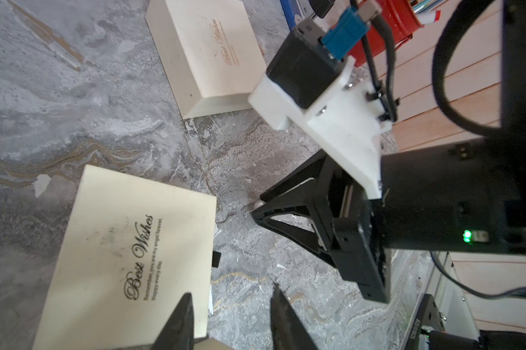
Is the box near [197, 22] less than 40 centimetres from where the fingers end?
Yes

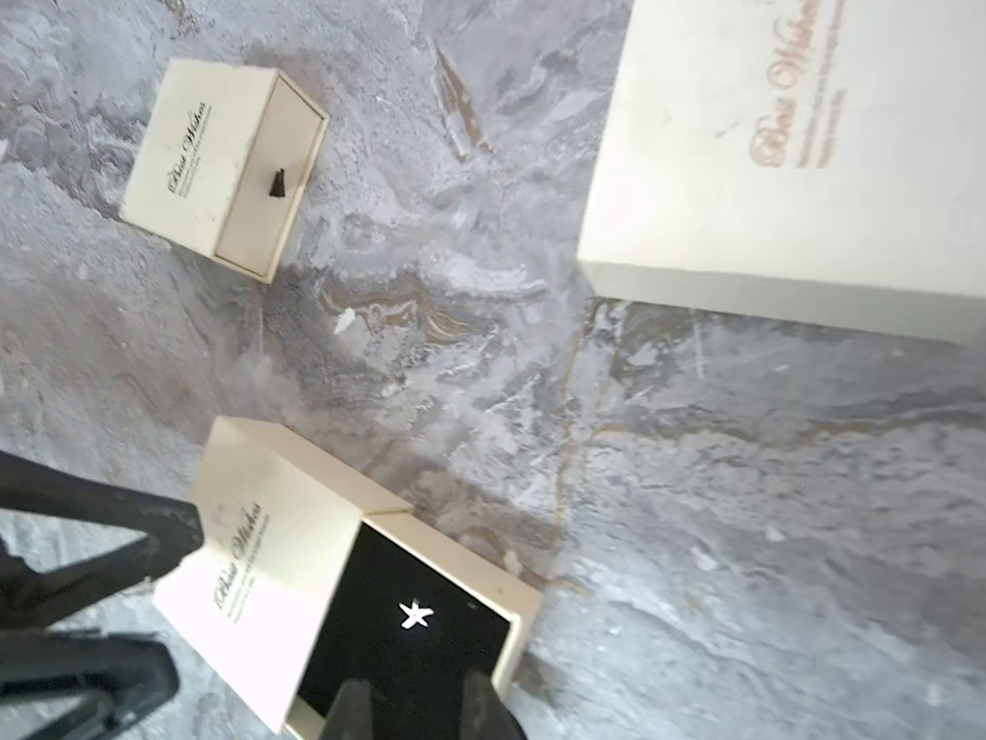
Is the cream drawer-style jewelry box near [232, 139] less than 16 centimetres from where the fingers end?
No

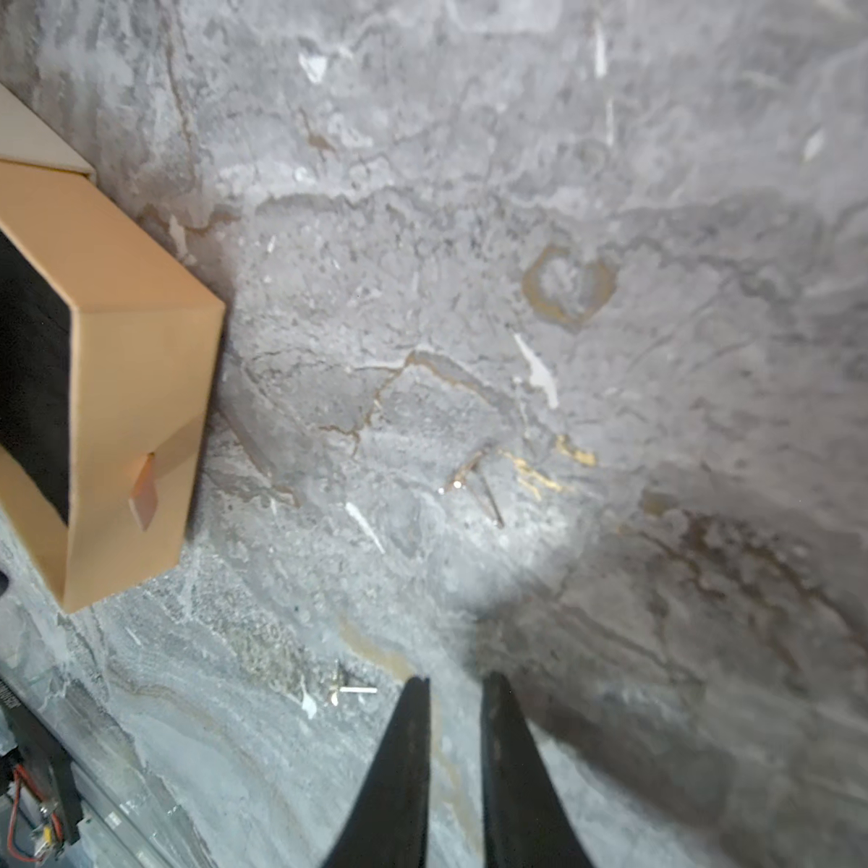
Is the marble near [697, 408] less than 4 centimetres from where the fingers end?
No

